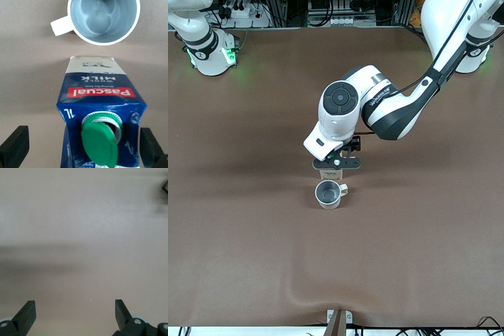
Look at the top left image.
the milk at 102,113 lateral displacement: right: 0.6 in
